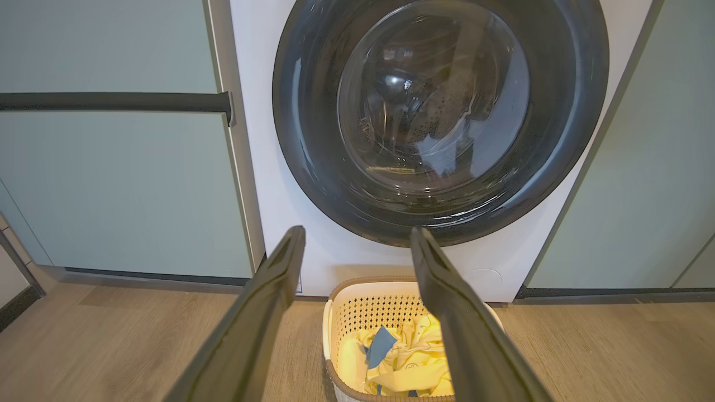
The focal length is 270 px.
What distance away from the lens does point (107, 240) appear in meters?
0.574

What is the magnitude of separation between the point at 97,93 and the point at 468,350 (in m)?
0.603

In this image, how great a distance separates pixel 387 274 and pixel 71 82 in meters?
0.670

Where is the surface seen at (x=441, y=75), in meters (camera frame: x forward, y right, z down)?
(0.423, 0.129, -0.187)

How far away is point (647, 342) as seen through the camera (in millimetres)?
621

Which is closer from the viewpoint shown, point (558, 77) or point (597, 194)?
point (558, 77)

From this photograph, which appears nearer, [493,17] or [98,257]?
[493,17]

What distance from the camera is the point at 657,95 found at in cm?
41.9

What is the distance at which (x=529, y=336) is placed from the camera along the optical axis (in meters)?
0.627

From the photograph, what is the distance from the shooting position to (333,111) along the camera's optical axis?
17.52 inches

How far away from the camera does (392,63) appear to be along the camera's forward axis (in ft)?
1.370

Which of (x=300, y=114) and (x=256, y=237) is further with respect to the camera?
(x=256, y=237)

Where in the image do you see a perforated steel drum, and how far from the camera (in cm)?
(441, 111), 45.2 cm

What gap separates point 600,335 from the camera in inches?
25.02

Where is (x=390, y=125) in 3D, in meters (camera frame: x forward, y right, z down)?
(0.468, 0.055, -0.119)

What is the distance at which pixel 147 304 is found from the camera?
65.7 cm

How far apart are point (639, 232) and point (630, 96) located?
1.060 ft

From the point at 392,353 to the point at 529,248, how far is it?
361 millimetres
